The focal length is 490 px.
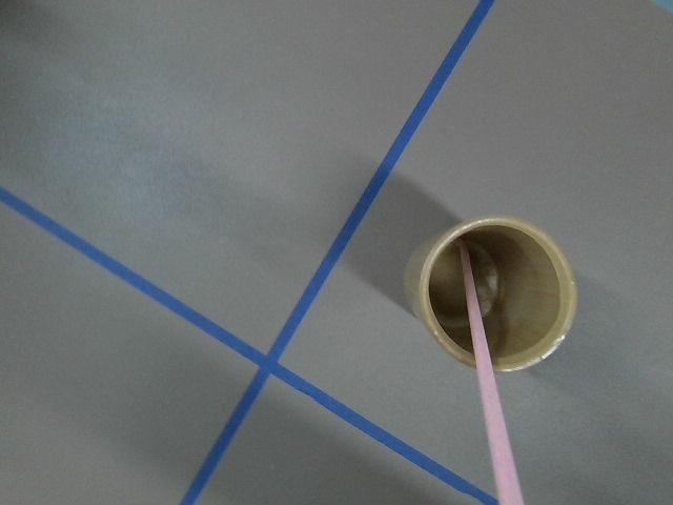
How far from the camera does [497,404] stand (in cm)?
22.2

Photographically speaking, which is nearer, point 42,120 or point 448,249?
point 448,249

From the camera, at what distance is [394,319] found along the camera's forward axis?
1.267ft

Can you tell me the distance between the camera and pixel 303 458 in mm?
389

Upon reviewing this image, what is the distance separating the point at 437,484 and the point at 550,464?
8.9 centimetres

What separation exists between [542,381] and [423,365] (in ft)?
0.305

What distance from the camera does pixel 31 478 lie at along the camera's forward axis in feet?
1.307

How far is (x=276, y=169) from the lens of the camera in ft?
1.286

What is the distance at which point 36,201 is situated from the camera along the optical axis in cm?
40.1

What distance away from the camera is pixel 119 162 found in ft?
1.305

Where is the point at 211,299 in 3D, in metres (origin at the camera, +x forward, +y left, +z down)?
(0.393, 0.102, 0.039)

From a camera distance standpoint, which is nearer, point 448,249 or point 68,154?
point 448,249

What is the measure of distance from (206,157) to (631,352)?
369mm

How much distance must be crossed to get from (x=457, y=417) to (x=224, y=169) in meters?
0.271

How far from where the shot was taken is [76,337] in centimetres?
39.8

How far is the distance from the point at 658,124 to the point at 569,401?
0.744 ft

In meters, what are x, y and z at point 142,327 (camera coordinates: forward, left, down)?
(0.395, 0.159, 0.062)

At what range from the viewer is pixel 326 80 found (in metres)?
0.391

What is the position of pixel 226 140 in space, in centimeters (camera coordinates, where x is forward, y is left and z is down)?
(39.4, 9.0, -9.0)

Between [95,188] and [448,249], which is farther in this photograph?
[95,188]

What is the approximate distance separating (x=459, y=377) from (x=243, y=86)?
0.289m
